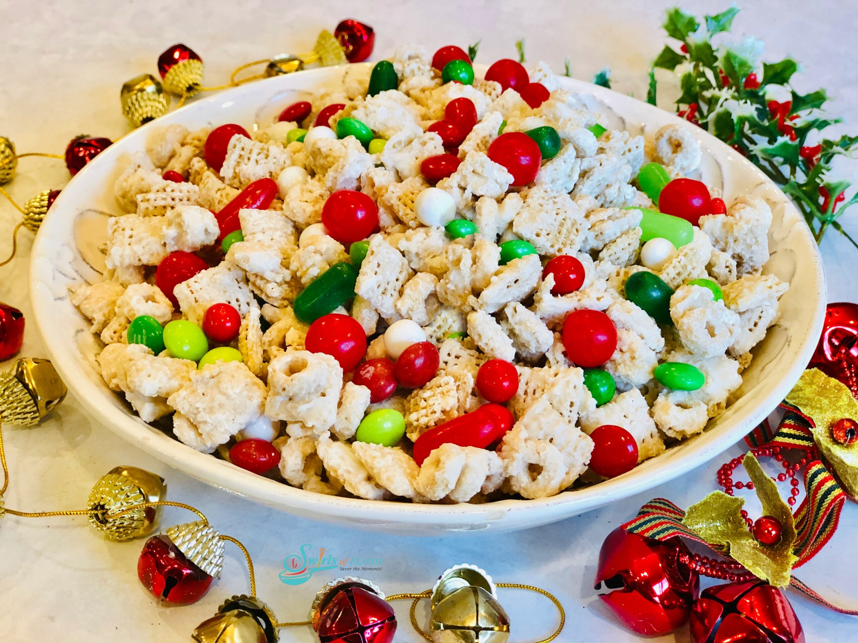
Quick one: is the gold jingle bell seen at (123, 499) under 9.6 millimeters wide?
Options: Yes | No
No

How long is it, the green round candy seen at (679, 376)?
14 millimeters

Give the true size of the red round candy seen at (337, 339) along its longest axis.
17 millimeters

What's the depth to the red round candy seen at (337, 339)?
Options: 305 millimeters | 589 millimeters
305 millimeters

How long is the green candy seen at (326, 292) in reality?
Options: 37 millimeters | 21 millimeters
21 millimeters

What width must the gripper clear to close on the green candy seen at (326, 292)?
10 millimeters

